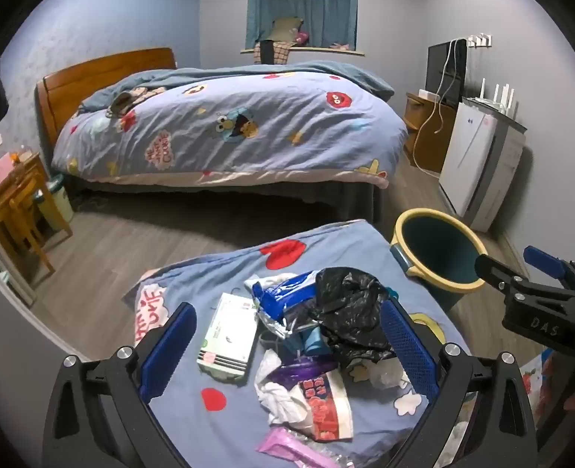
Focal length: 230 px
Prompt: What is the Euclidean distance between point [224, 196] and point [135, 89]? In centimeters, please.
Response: 89.6

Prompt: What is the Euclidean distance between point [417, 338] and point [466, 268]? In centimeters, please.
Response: 56.8

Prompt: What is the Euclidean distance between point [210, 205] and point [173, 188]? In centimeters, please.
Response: 18.9

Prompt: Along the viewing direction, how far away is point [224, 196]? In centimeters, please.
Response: 102.1

